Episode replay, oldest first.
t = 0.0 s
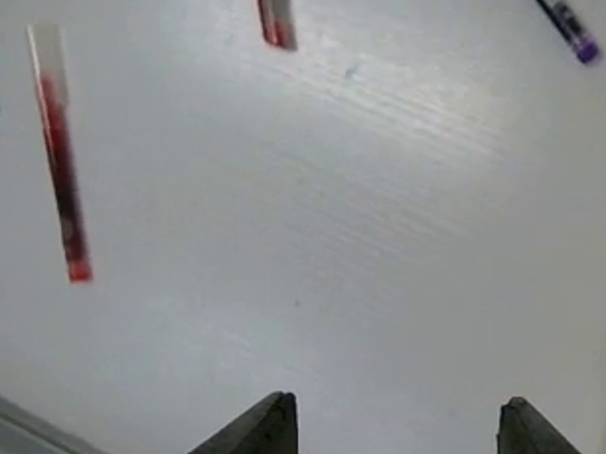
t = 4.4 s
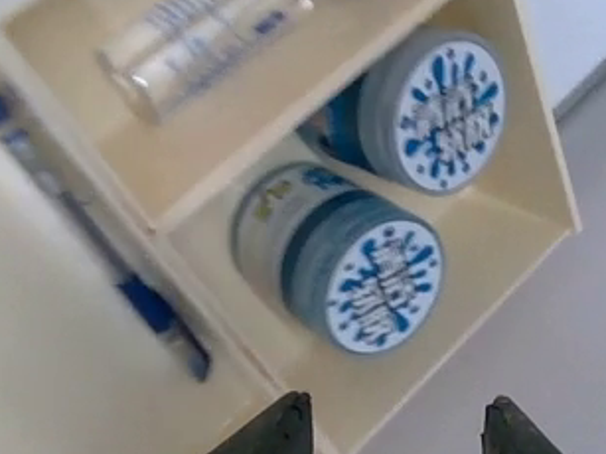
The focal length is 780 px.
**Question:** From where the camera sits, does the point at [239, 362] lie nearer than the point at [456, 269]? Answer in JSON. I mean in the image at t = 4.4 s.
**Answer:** {"value": true}

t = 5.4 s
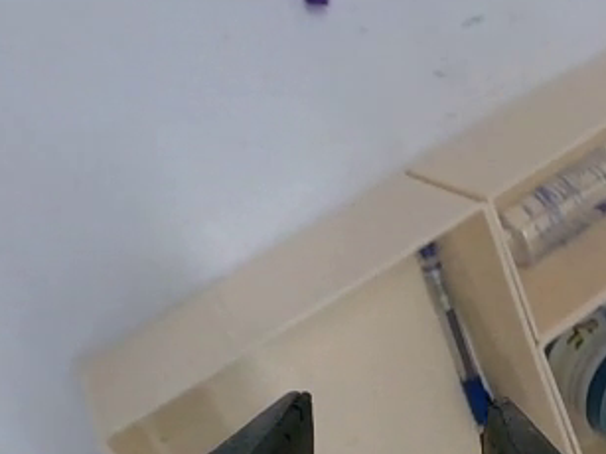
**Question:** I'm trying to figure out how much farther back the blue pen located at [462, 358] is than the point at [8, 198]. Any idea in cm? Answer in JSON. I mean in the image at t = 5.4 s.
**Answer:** {"value_cm": 8.1}

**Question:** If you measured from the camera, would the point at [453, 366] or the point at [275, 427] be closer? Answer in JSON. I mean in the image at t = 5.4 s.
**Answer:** {"value": "point at [275, 427]"}

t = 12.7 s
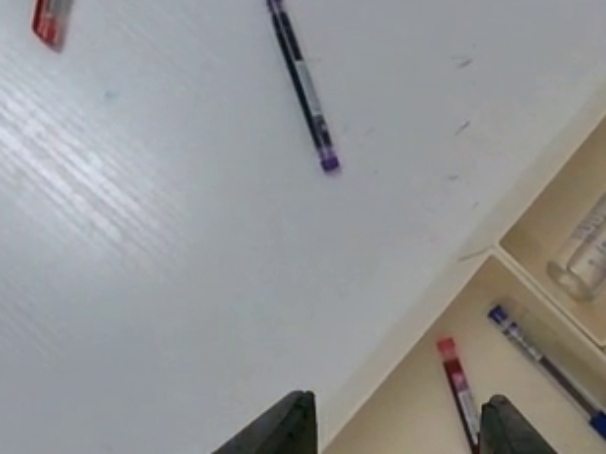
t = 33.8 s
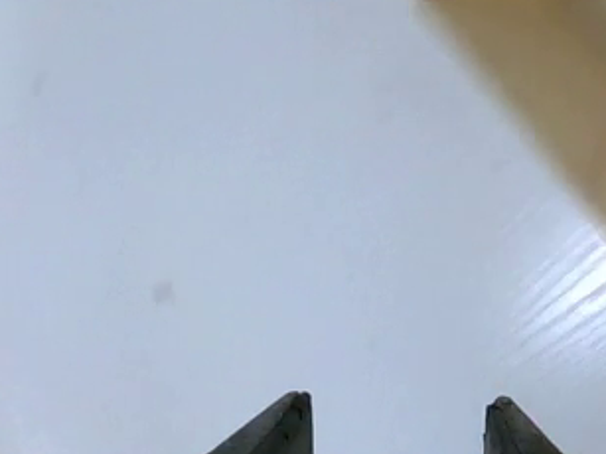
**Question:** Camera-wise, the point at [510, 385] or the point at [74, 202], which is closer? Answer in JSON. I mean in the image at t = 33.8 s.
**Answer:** {"value": "point at [510, 385]"}

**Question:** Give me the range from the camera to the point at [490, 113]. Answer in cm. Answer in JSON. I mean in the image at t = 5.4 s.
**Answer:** {"value_cm": 37.3}

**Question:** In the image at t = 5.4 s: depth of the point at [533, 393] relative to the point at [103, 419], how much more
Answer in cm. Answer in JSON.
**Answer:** {"value_cm": 7.0}

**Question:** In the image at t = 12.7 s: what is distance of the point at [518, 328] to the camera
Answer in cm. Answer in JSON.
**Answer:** {"value_cm": 40.7}

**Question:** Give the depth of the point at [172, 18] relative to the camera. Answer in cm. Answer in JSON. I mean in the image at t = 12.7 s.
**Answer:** {"value_cm": 42.7}

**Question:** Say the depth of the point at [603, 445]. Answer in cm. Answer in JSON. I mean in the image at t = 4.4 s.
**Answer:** {"value_cm": 34.8}

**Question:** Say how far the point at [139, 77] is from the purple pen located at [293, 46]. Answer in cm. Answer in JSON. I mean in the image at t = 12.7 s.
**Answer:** {"value_cm": 8.0}

